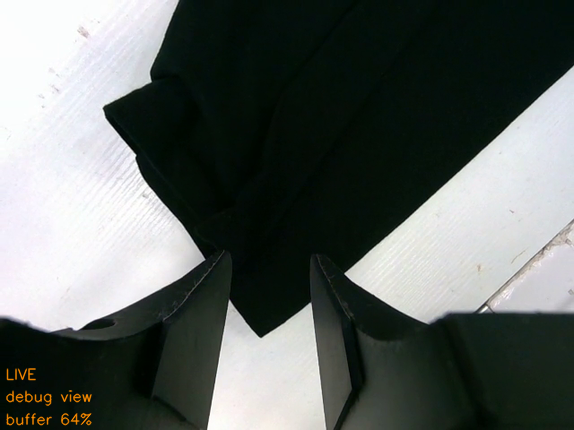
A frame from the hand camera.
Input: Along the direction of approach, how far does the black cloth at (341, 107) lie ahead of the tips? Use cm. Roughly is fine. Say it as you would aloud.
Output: Eleven centimetres
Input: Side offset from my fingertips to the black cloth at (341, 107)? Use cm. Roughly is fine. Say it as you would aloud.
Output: Right: four centimetres
